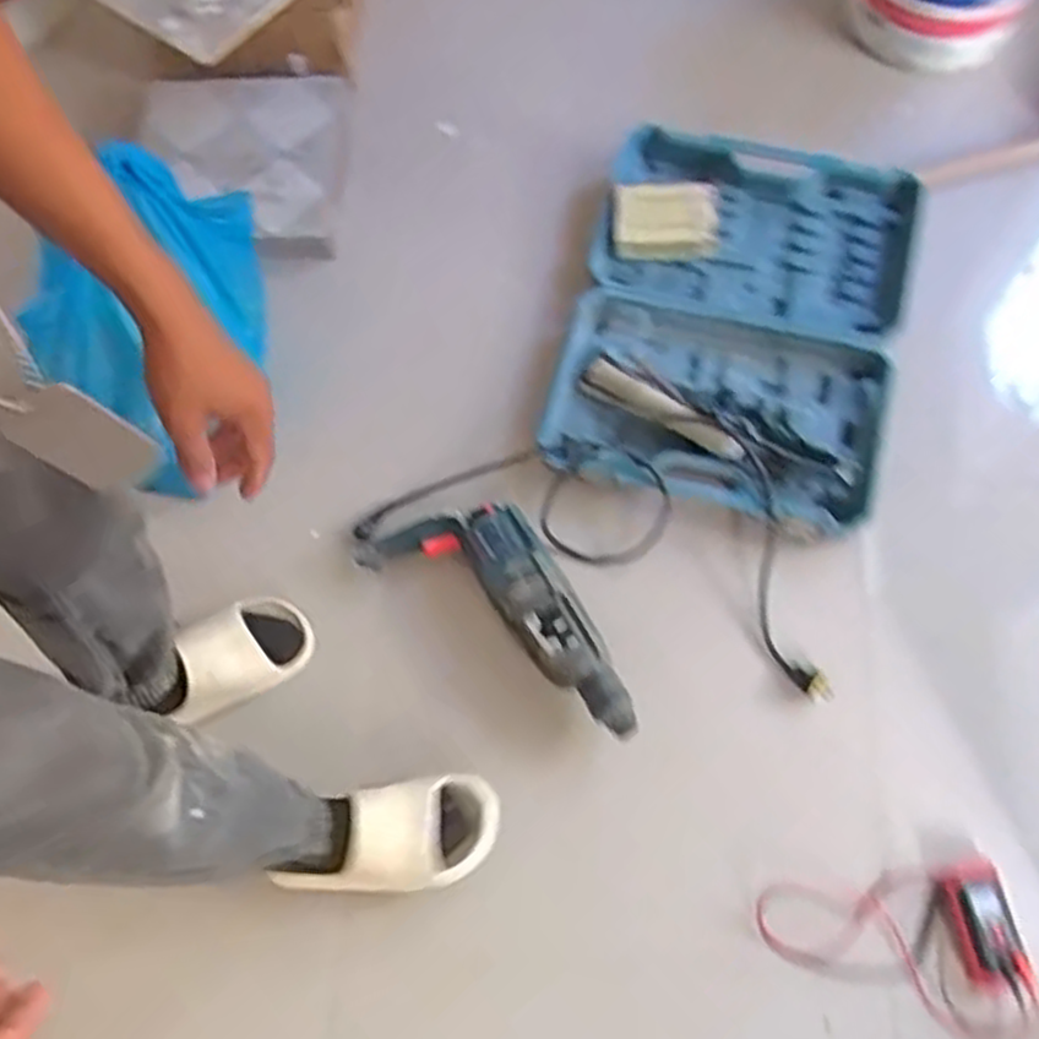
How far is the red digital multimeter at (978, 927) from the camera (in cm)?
95.5
